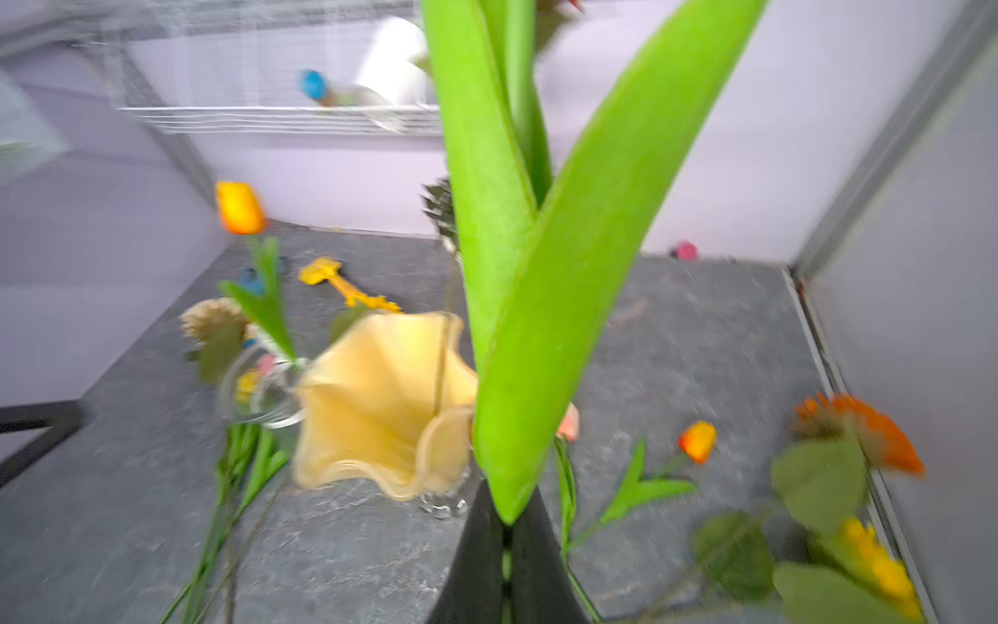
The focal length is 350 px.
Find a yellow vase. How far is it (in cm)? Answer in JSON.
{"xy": [376, 434], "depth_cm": 30.9}
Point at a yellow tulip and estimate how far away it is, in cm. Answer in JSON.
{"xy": [240, 213], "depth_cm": 30.5}
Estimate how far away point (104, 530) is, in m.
0.44
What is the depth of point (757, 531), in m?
0.37
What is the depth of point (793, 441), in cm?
42.4
